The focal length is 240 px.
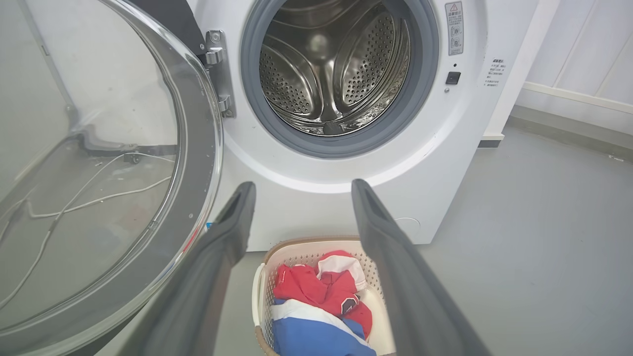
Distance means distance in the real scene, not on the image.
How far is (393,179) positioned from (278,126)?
27.3 cm

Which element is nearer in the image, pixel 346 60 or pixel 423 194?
pixel 423 194

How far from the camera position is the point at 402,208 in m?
0.593

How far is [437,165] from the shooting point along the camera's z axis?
0.524 m

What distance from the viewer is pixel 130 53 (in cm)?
22.7

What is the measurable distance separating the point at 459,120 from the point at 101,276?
23.27 inches

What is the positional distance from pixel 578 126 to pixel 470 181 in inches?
42.72

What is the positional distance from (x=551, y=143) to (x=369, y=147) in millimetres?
1420

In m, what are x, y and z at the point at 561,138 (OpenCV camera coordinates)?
(1.422, -0.195, 1.348)

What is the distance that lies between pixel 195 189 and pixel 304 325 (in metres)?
0.292

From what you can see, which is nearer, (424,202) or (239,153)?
(239,153)

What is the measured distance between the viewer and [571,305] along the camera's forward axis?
22.52 inches

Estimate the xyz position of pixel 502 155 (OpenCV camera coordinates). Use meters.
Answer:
(0.917, -0.077, 1.169)

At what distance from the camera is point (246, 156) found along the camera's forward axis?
19.50 inches

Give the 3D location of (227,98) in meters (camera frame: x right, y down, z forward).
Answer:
(-0.152, -0.127, 0.422)

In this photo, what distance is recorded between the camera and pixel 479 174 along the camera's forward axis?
1.039 metres

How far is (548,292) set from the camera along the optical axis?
600mm

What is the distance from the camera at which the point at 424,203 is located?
1.939 feet

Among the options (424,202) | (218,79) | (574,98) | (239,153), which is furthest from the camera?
(574,98)

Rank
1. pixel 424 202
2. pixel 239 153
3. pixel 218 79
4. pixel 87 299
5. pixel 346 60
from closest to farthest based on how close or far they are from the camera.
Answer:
pixel 87 299 < pixel 218 79 < pixel 239 153 < pixel 424 202 < pixel 346 60

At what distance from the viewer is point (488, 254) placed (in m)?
0.700

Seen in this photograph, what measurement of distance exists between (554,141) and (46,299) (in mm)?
1949

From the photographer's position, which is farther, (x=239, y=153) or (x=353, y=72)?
(x=353, y=72)
